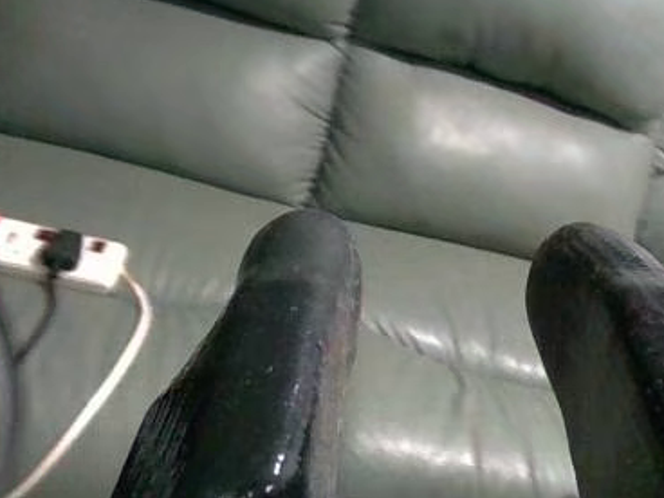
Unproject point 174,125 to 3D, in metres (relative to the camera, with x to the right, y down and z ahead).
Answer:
(-0.201, -0.159, 0.953)

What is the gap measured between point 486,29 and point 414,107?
0.150 meters

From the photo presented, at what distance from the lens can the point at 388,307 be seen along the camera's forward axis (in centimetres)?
84.5

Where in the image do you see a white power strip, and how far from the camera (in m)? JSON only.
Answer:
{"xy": [18, 244], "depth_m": 0.734}

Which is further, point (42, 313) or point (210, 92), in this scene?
point (210, 92)

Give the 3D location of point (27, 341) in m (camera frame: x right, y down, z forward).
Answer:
(-0.252, 0.077, 0.642)

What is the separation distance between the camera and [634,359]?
67mm

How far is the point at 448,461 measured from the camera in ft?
2.205

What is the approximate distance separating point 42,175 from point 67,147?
102 mm

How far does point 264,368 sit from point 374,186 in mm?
955

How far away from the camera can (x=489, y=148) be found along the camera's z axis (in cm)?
102.7

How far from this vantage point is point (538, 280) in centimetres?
10.0

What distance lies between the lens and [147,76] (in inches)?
37.28

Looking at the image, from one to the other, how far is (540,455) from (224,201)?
19.06 inches

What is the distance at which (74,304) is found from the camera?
700mm

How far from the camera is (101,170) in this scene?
2.998 ft

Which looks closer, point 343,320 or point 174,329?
point 343,320

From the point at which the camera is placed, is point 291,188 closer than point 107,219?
No
